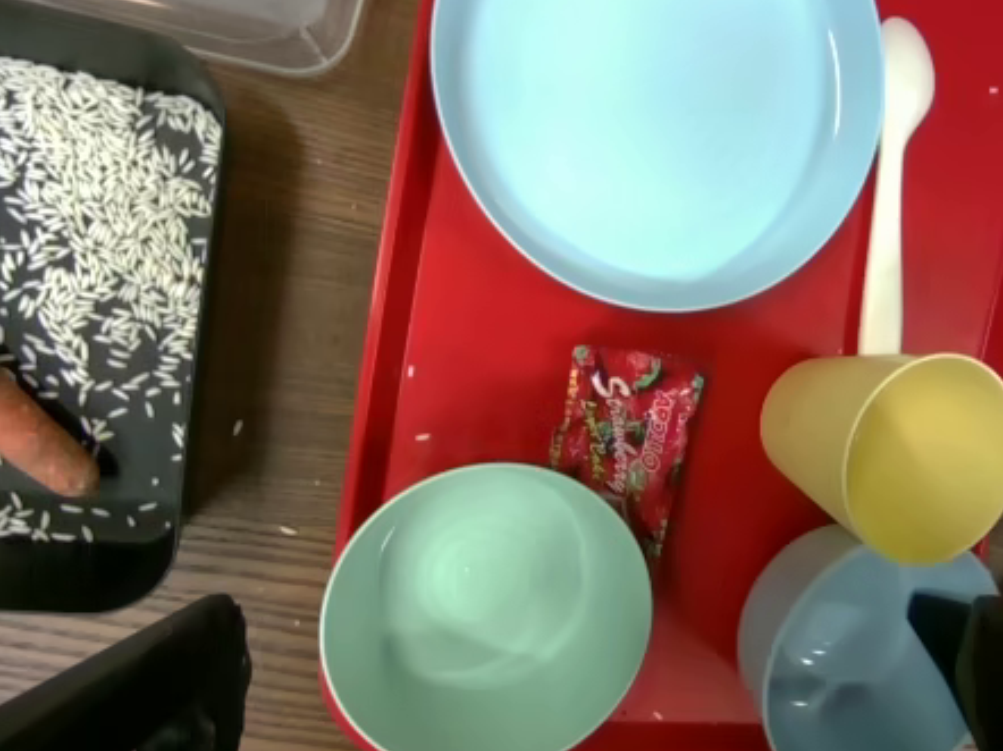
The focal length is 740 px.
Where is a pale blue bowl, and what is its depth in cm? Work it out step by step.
Location: (661, 89)
Opposite edges: (445, 137), (877, 137)
Span in pixels = 877 - 445 = 432 px
Real span ≈ 17.9 cm
Distance from the camera = focal length × real span / span in pixels = 740 × 17.9 / 432 = 30.7 cm
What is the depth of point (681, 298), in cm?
30.1
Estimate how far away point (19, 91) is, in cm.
24.6
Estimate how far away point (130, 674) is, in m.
0.07
